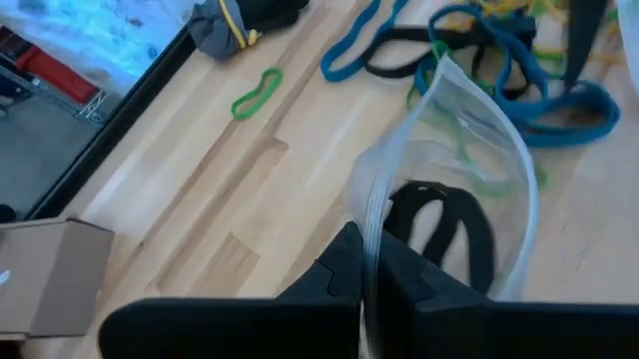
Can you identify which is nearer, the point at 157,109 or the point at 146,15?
the point at 157,109

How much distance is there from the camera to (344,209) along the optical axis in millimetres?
275

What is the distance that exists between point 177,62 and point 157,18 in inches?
38.34

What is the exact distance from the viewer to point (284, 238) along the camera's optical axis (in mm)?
283

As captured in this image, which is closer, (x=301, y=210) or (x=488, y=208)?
(x=488, y=208)

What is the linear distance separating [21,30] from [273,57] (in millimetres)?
979

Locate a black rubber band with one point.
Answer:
[445, 224]

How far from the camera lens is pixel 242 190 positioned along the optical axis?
0.318 metres

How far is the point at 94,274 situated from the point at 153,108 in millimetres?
213

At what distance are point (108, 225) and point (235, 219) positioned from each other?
166 millimetres

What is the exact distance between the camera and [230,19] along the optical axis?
0.373 m

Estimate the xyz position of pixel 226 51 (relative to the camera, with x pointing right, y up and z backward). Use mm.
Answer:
(-118, 160, -392)

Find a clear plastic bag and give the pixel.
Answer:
(479, 189)

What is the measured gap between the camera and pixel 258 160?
327 mm

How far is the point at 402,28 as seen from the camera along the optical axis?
323 mm

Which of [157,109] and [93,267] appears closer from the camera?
[93,267]

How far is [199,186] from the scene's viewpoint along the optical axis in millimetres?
338

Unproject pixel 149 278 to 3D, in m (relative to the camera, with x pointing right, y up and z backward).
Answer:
(-0.169, -0.094, -0.313)

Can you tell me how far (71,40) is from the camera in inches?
39.59

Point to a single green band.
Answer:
(257, 92)
